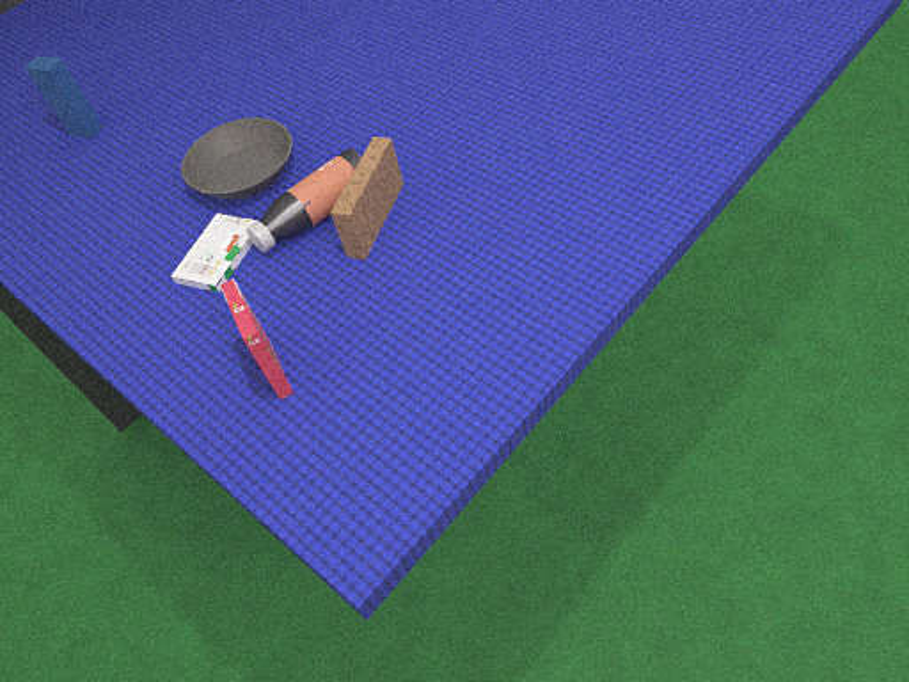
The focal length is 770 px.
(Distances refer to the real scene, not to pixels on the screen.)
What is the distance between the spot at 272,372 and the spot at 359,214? about 7.1 inches
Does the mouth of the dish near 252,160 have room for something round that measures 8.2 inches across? no
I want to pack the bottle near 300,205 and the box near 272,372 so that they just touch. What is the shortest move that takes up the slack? about 4.1 inches
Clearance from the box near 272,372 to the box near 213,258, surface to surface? about 3.5 inches
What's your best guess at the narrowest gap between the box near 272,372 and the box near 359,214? about 4.6 inches
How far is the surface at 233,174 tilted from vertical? about 90°
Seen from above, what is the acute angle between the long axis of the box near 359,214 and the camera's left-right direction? about 72°
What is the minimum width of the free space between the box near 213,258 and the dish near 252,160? about 0.7 inches
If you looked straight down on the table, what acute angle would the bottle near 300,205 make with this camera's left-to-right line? about 43°
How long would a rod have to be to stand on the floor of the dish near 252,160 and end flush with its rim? about 1.0 inches
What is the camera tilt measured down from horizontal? about 52°
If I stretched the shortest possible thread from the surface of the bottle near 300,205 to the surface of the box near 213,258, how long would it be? about 0.3 inches
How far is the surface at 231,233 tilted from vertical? about 90°
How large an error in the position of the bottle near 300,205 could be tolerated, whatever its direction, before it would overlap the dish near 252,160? about 1.5 inches
